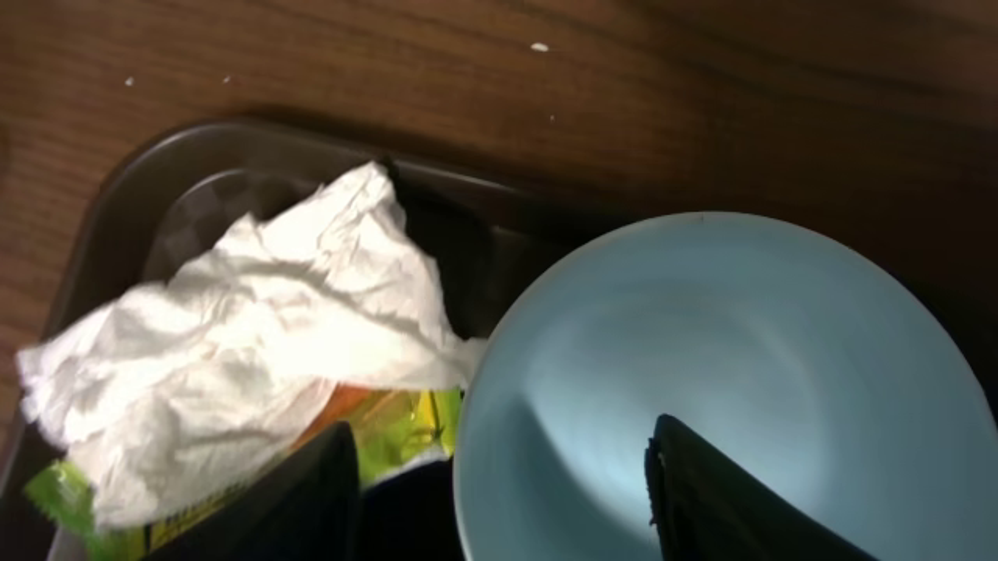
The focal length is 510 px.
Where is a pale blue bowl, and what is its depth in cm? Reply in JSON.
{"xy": [864, 438], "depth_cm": 12.7}
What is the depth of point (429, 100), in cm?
17.9
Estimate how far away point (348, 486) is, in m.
0.090
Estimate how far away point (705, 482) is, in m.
0.070
